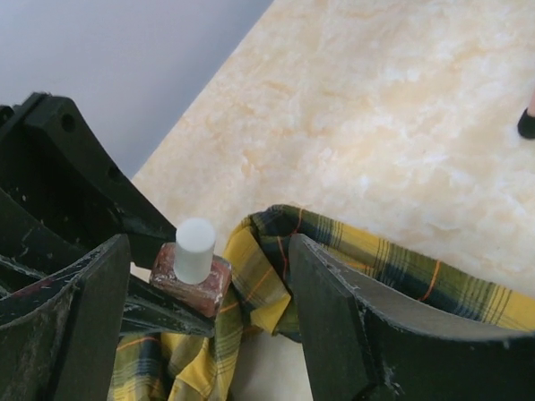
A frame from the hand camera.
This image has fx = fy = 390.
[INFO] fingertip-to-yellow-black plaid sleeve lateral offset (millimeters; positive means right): -59
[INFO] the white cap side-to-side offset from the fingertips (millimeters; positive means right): -5
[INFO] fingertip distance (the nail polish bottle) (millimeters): 23
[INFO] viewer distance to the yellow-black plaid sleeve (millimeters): 359
